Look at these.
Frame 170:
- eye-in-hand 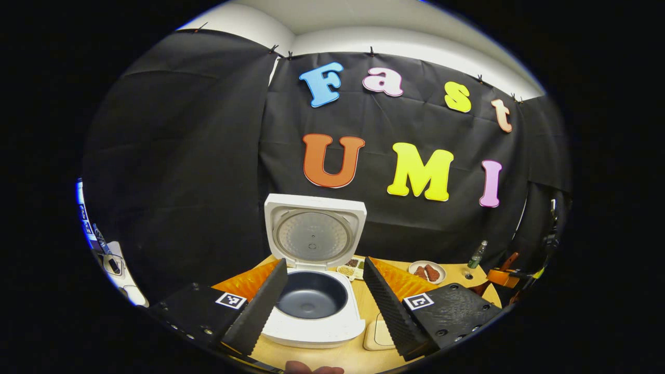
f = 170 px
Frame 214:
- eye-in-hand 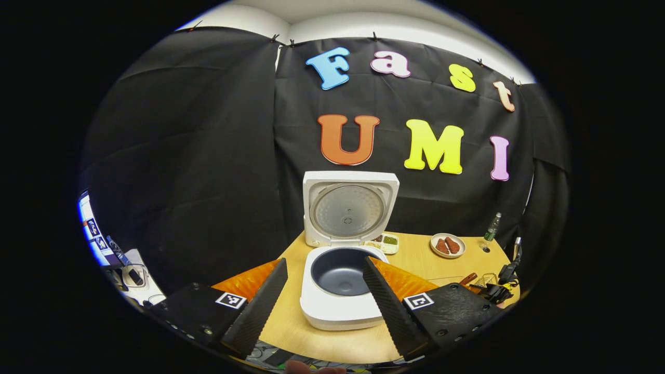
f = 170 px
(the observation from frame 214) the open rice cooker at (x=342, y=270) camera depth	0.450 m
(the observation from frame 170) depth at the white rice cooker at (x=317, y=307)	0.346 m
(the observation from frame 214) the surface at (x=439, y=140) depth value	0.679 m
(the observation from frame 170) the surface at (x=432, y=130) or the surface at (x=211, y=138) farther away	the surface at (x=432, y=130)
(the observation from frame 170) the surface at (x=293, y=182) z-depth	0.824 m
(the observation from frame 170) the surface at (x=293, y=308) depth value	0.327 m
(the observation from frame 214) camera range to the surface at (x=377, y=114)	0.720 m
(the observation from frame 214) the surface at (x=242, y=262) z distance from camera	0.748 m
